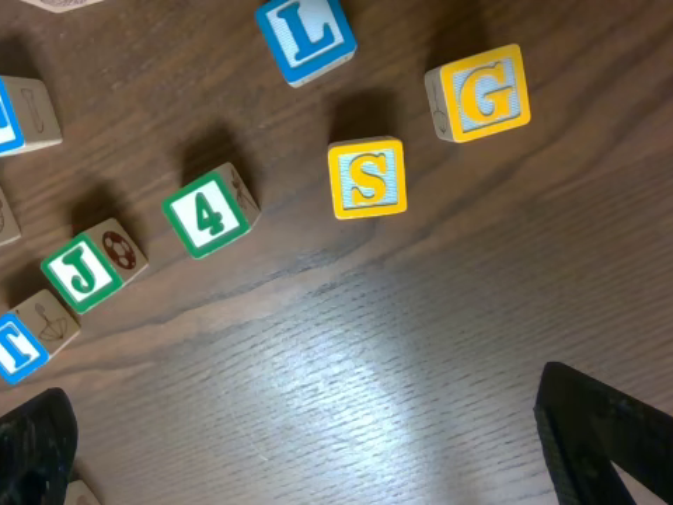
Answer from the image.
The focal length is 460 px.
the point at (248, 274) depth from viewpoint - 9 inches
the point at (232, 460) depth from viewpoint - 10 inches
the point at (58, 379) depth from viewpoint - 10 inches
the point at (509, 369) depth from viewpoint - 10 inches
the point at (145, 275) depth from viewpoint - 9 inches
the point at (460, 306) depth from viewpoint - 9 inches
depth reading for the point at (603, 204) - 9 inches
